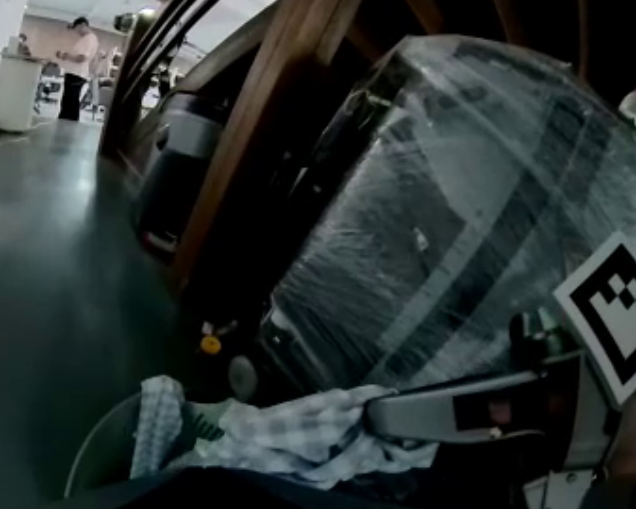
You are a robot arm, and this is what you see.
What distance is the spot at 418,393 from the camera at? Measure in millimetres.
approximately 164 millimeters
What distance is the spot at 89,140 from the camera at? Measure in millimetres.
approximately 2357 millimeters
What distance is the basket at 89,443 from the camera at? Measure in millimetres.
approximately 194 millimeters
